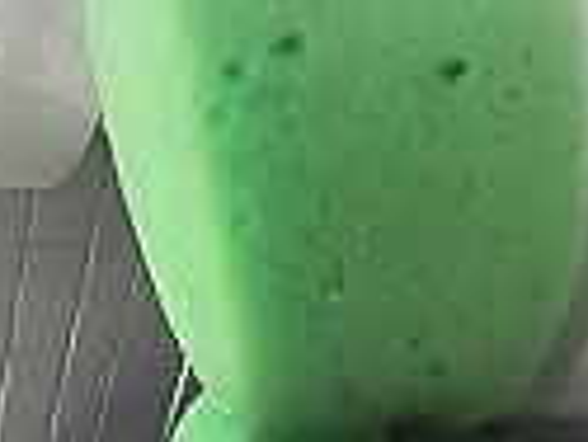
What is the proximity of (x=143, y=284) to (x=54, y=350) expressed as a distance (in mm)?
154

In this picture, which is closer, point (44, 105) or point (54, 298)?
point (44, 105)

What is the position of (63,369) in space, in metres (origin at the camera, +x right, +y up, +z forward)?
(-0.347, -0.223, 0.599)

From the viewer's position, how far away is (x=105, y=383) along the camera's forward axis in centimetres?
67.1

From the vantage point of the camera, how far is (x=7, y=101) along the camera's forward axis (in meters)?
0.265

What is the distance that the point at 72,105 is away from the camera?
0.294 meters

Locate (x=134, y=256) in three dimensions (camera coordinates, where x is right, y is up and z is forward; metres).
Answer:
(-0.241, -0.053, 0.607)

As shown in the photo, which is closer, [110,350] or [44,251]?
[44,251]

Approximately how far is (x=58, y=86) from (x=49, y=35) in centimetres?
3.4

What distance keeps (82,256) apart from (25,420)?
10.74 inches

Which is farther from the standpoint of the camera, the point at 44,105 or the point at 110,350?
the point at 110,350

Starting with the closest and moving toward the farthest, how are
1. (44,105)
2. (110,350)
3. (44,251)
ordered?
(44,105) → (44,251) → (110,350)

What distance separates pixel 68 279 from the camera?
54.9 centimetres

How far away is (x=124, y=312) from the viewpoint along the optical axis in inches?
25.31

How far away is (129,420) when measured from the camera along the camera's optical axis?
2.466 feet

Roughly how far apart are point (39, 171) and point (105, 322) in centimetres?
37.8

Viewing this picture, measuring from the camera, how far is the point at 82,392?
64.2cm

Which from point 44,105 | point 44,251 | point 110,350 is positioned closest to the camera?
point 44,105

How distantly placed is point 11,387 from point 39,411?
0.075 meters

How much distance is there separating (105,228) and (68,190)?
0.079 m

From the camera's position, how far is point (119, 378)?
69.1cm

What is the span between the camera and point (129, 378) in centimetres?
70.7

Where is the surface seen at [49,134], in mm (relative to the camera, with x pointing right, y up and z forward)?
(-181, 65, 296)
